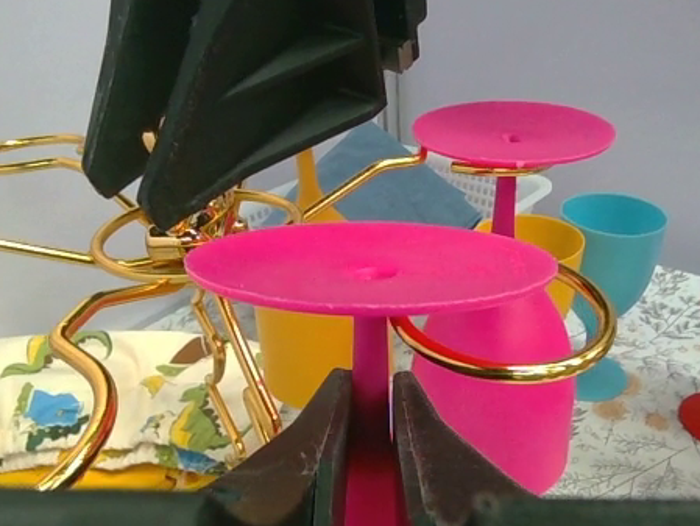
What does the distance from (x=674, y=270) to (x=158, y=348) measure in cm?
59.2

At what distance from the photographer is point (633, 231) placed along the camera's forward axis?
0.496 metres

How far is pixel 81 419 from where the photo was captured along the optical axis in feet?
1.559

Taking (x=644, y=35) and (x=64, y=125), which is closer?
(x=64, y=125)

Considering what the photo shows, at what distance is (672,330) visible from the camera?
604 mm

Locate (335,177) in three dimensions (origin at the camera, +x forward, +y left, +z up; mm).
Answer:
(723, 16, 99)

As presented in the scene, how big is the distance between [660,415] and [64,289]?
0.591 m

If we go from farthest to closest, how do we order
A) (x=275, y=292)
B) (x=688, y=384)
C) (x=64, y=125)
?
(x=64, y=125) → (x=688, y=384) → (x=275, y=292)

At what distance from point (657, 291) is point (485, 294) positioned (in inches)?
25.55

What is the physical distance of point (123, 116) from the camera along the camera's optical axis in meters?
0.181

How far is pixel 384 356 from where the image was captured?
0.124 metres

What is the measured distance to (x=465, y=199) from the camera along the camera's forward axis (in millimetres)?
745

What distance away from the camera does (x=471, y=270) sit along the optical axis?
0.408ft

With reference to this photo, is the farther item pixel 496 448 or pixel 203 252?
pixel 496 448

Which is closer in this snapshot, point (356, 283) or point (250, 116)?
point (356, 283)

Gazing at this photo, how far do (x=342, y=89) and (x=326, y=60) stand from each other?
18 mm

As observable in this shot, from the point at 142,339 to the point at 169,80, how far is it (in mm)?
442

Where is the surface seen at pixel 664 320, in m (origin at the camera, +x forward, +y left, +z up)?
(0.619, -0.333, -0.061)

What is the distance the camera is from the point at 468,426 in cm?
24.5

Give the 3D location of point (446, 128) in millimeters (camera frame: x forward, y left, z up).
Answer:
(227, -36, 49)

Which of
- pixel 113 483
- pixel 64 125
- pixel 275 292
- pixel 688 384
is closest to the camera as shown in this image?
pixel 275 292

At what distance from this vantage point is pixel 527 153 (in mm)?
204

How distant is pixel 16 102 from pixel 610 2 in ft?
2.093
